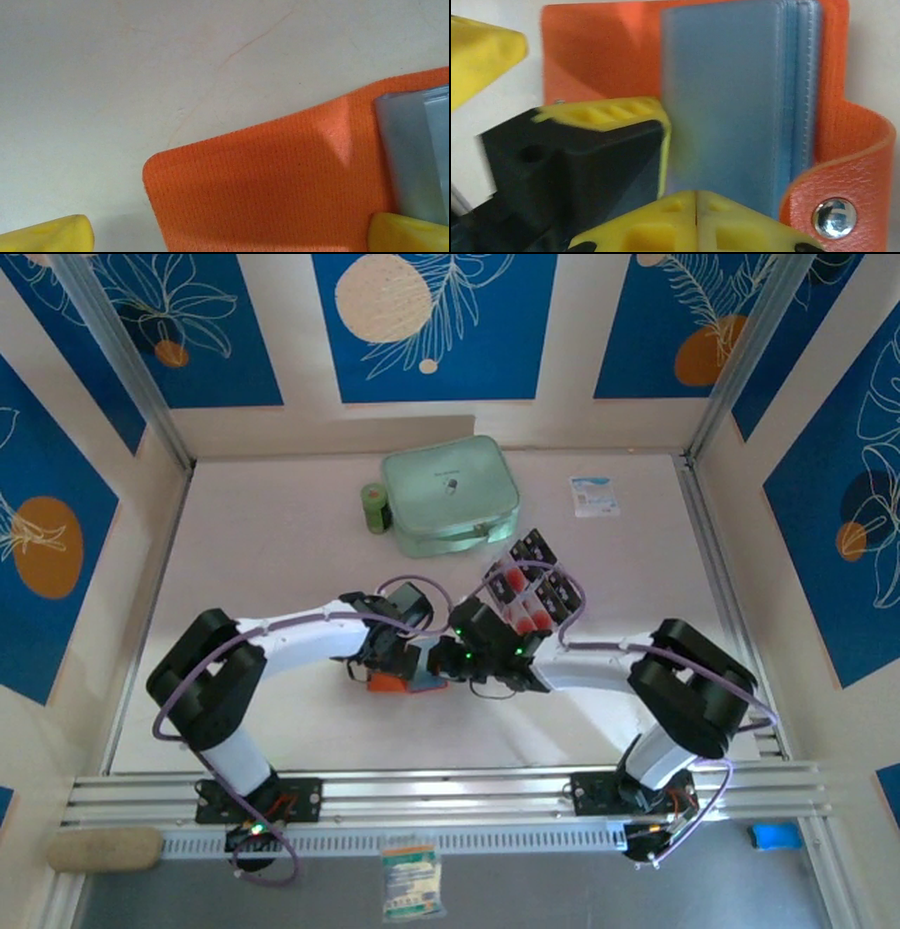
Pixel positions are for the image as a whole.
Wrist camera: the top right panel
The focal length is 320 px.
Q1. How big is the sideways gap from the hand to the snap strap at (x=835, y=216), and which way (mm)?
A1. 35 mm right

